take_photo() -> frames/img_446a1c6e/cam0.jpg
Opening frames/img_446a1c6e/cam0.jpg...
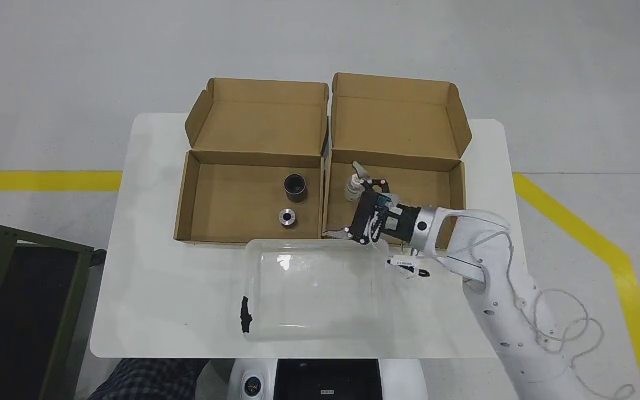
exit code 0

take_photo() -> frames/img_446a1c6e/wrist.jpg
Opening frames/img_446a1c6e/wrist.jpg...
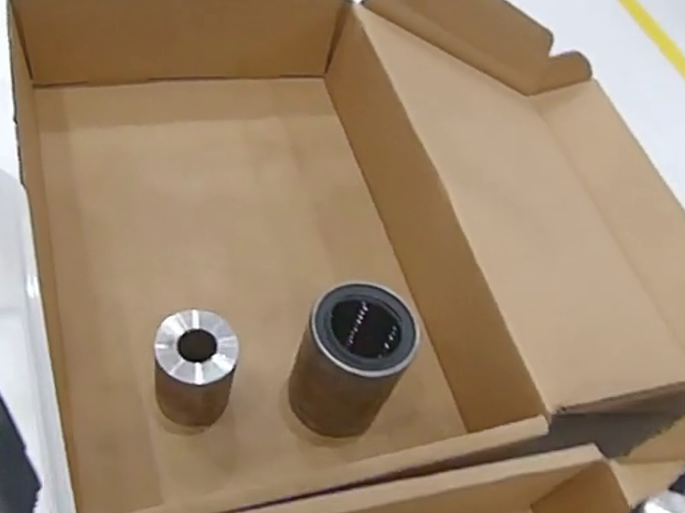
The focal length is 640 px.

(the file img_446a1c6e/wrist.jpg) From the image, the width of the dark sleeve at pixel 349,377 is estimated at 1.9 in.
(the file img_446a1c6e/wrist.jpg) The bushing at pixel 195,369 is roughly 1.4 in across.
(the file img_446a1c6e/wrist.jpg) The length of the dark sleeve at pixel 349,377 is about 3.3 in.
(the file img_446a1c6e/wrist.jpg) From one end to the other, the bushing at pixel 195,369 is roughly 2.3 in.
